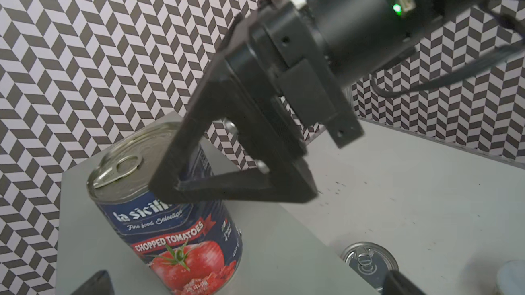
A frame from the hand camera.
Along where the gripper points, the separation between its tips and the tomato can at <184, 238> is 6.7 centimeters.
